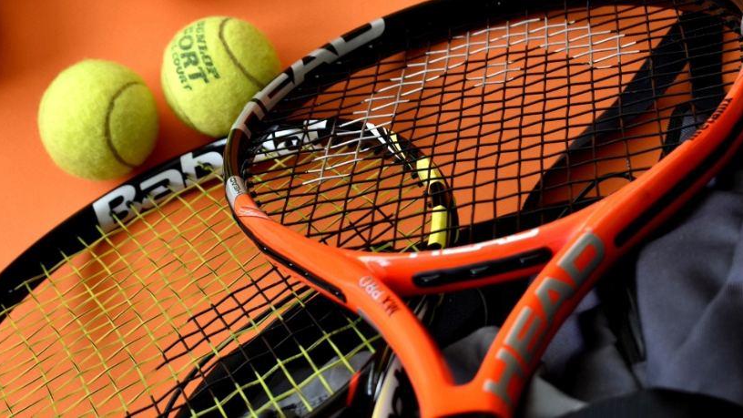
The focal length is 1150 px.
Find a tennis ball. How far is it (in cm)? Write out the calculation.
Location: (98, 120)
Edges: (54, 80), (143, 161)
Apparent size = √((143 - 54)² + (161 - 80)²) = 120 px
Real size ≈ 6.7 cm
Distance = focal length × real size / apparent size = 1150 × 6.7 / 120 = 64.2 cm
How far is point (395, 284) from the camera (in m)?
0.485
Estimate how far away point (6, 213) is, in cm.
69.3
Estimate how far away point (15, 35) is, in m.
0.745
